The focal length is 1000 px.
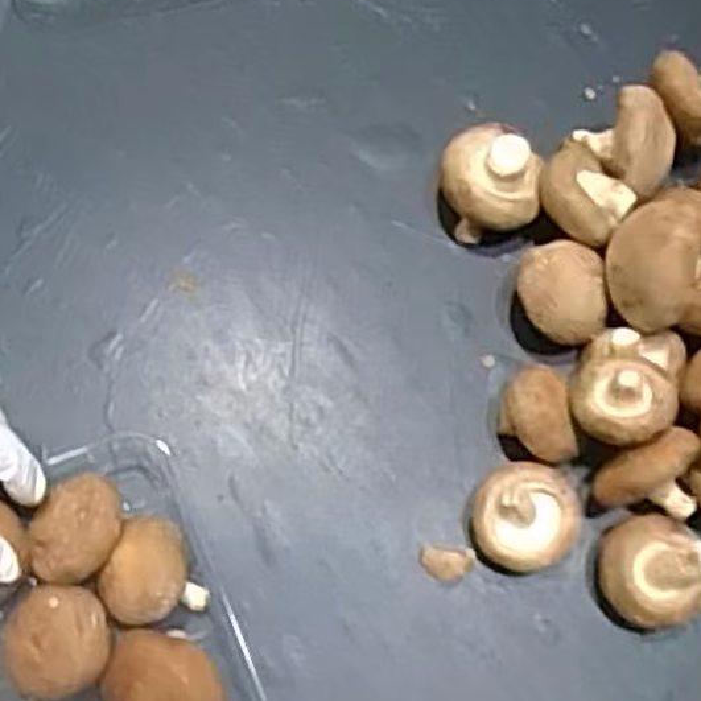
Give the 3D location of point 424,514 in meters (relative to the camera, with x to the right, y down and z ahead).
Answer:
(0.031, 0.070, 0.428)

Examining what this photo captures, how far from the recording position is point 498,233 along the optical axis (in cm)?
45.7

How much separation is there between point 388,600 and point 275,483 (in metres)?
0.068

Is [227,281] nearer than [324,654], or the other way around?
[324,654]

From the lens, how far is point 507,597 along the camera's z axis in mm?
421

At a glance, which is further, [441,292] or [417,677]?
[441,292]

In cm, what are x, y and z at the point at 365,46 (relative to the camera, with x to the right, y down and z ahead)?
(0.6, -14.8, 49.9)

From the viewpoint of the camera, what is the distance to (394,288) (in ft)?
1.508

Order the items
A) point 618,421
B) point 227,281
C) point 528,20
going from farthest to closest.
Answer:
point 528,20 > point 227,281 > point 618,421

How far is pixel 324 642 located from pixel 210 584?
5.3cm

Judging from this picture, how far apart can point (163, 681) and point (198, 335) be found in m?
0.150

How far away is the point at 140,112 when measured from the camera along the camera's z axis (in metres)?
0.479

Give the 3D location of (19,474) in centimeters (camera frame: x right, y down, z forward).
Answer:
(-12.8, 4.8, 37.7)

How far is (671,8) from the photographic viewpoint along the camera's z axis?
0.515 meters

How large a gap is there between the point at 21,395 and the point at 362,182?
184mm

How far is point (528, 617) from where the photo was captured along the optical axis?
419 mm

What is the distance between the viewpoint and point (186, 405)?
43.4 centimetres

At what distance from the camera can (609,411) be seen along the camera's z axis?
1.320ft

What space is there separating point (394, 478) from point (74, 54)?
0.856 feet

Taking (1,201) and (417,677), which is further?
(1,201)

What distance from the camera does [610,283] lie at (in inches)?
16.93

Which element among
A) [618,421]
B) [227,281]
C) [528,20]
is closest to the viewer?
[618,421]

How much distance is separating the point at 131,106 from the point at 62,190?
0.054 m
